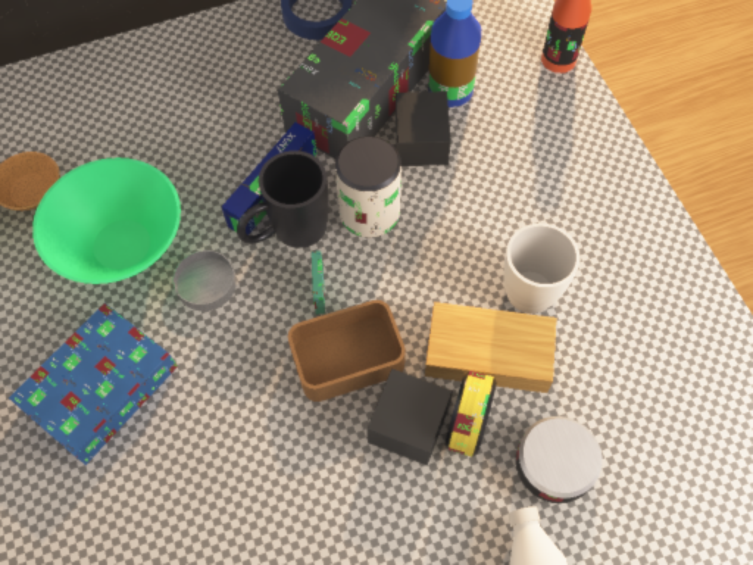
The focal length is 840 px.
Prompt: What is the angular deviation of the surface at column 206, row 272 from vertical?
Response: 90°

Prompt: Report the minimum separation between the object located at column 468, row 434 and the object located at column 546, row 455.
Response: 1.5 in

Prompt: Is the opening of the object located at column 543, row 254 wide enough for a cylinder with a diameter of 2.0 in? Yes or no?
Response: Yes

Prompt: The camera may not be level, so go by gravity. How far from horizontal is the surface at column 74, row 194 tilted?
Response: 54°

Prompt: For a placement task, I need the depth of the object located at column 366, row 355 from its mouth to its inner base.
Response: 1.5 in

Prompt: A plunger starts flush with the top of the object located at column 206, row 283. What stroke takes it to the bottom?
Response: 0.6 in

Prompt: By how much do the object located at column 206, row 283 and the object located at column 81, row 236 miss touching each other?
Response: 1.0 in

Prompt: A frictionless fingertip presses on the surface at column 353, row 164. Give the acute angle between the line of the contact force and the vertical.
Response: 0°

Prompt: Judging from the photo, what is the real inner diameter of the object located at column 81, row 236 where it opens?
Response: 6.3 in

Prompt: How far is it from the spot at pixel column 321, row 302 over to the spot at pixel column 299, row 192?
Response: 6.1 in

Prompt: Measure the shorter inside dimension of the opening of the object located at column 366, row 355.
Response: 2.8 in

